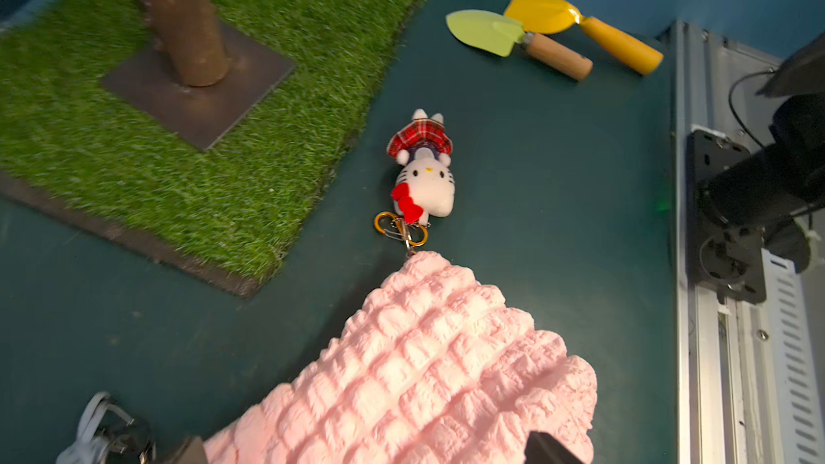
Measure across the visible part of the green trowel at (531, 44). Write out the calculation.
Actual size ≈ 18.0 cm
Edge pixels: (446, 18), (592, 64)
Apparent size = √((592 − 446)² + (64 − 18)²) = 153 px
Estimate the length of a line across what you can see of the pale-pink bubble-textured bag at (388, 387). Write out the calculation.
Actual size ≈ 19.8 cm
Edge pixels: (276, 387), (595, 387)
Apparent size = 595 − 276 = 319 px
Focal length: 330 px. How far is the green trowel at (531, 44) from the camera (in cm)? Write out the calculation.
Depth = focal length × actual size ÷ apparent size = 330 × 18.0 ÷ 153 = 38.8 cm
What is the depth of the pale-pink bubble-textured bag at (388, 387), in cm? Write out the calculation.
Depth = focal length × actual size ÷ apparent size = 330 × 19.8 ÷ 319 = 20.5 cm
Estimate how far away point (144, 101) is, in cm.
30.5
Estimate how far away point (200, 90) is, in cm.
31.5
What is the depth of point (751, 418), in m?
0.282
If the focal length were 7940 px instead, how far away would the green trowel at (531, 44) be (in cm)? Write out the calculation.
Depth = focal length × actual size ÷ apparent size = 7940 × 18.0 ÷ 153 = 934.1 cm
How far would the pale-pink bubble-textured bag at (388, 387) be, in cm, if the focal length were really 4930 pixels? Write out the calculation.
Depth = focal length × actual size ÷ apparent size = 4930 × 19.8 ÷ 319 = 306.0 cm
